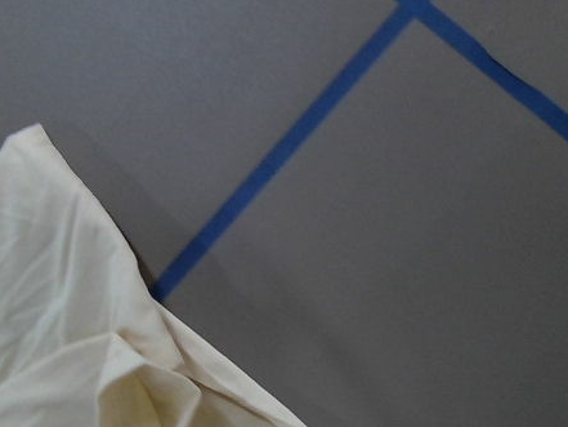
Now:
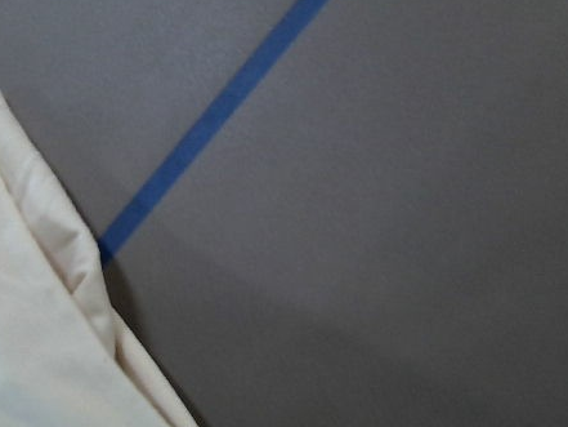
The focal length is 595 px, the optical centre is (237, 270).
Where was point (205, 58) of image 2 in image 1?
[252, 137]
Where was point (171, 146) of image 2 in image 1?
[225, 204]
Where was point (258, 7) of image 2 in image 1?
[294, 101]
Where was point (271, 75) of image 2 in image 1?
[303, 157]
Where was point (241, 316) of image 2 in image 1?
[277, 335]
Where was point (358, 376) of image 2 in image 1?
[358, 379]
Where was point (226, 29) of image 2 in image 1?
[269, 116]
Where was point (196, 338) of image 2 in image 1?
[244, 349]
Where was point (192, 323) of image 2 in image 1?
[241, 337]
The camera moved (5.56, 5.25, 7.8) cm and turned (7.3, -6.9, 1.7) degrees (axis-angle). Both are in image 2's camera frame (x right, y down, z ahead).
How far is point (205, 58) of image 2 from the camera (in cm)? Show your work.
In image 1: (252, 137)
Lens distortion: small
With the camera's turn undone = (252, 137) rotated by (-7.3, 6.9, -1.7) degrees = (321, 213)
Shift in y = 213 - 58 = 155 px
Pixels from centre = 213 - 270 = -57 px
Depth = (focal length * move down - pixels from centre * move ahead) / shift = (595 * 5.25 - (-57) * 7.8) / 155 = (3123.75 - (-444.6)) / 155 = 3568.35 / 155 = 23.0 cm
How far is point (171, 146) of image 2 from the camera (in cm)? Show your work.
In image 1: (225, 204)
Lens distortion: small
With the camera's turn undone = (225, 204) rotated by (-7.3, 6.9, -1.7) degrees = (296, 279)
Shift in y = 279 - 146 = 133 px
Pixels from centre = 279 - 270 = 9 px
Depth = (focal length * move down - pixels from centre * move ahead) / shift = (595 * 5.25 - 9 * 7.8) / 133 = (3123.75 - 70.2) / 133 = 3053.55 / 133 = 23.0 cm
